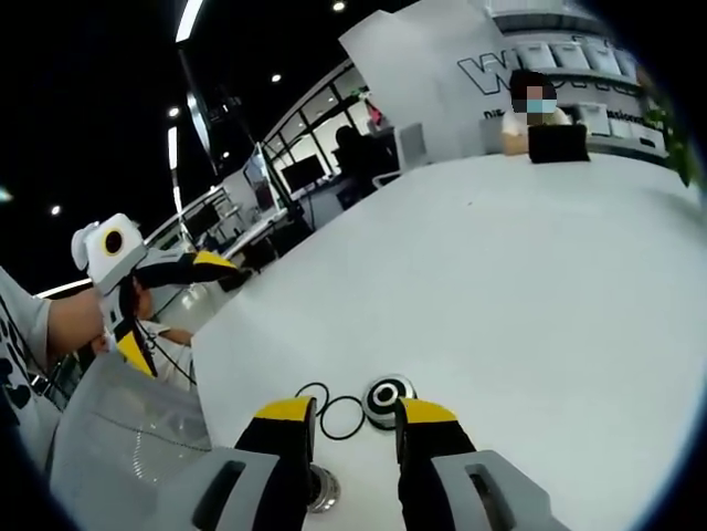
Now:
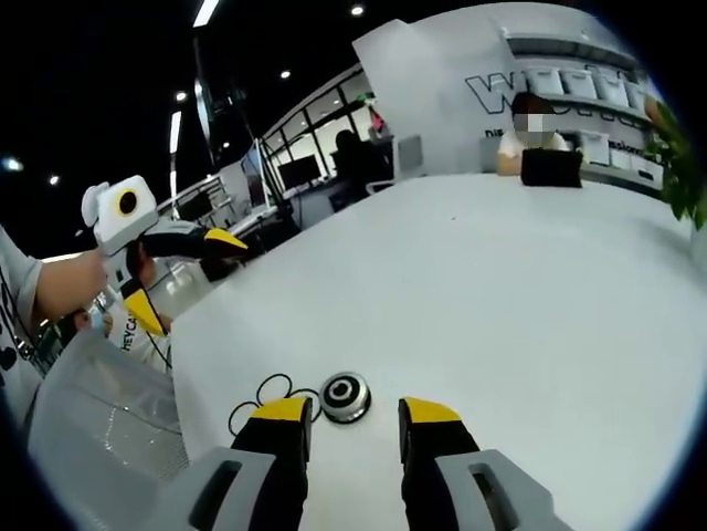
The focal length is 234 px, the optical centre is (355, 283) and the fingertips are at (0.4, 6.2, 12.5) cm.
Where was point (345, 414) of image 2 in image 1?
[390, 420]
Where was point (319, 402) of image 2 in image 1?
[362, 408]
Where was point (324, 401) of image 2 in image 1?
[367, 407]
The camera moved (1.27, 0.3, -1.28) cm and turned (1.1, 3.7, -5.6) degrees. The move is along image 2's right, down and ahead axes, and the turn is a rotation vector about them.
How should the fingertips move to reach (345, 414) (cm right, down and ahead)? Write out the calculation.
Same point in image 1: (390, 420)
Lens distortion: too large to triangulate
Depth ≈ 16.1 cm
Right of the camera ≈ -0.8 cm
Down from the camera ≈ 10.1 cm
From the fingertips = (right, down, depth) - fingertips = (-0.8, 10.1, 16.1) - (0.4, 6.2, 12.5) = (-1.2, 3.9, 3.6) cm
Between the fingers? no
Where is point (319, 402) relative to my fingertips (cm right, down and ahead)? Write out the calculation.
Same point in image 1: (362, 408)
Lens distortion: too large to triangulate
Depth ≈ 17.5 cm
Right of the camera ≈ -2.9 cm
Down from the camera ≈ 9.8 cm
From the fingertips = (right, down, depth) - fingertips = (-2.9, 9.8, 17.5) - (0.4, 6.2, 12.5) = (-3.3, 3.6, 5.0) cm
Between the fingers? no
